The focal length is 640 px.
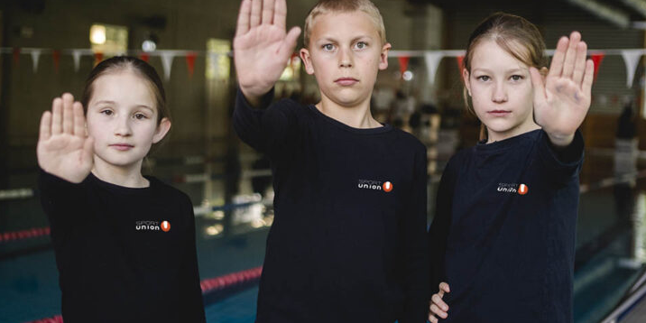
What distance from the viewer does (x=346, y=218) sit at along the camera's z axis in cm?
138

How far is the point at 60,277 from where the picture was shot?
1358 mm

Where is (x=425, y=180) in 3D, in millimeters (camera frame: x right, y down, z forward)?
(236, 45, 1479)

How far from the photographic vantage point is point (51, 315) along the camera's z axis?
142 inches

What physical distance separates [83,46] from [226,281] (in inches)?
390

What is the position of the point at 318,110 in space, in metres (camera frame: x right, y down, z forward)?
(-0.01, -0.11, 1.43)

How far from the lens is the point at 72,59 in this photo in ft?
41.8

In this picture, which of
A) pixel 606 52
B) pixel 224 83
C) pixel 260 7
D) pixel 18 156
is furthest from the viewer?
pixel 224 83

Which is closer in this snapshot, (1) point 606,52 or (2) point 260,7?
(2) point 260,7

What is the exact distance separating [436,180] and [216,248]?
5279 millimetres

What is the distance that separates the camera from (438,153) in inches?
568

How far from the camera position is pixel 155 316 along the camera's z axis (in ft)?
4.48

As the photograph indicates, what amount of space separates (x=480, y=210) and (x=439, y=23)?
784 inches

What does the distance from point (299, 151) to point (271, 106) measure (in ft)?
0.58

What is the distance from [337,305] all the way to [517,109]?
1.97ft

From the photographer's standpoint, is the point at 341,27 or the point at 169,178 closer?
the point at 341,27

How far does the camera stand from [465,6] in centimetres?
1972

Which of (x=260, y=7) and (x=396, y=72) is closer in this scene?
(x=260, y=7)

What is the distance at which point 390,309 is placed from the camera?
1418 millimetres

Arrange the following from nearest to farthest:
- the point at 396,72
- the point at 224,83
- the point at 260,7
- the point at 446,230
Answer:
the point at 260,7
the point at 446,230
the point at 224,83
the point at 396,72

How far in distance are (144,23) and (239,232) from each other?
30.6 ft

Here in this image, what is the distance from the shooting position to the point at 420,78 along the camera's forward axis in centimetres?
1972

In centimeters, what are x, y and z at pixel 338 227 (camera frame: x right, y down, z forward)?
(3, 14, 138)
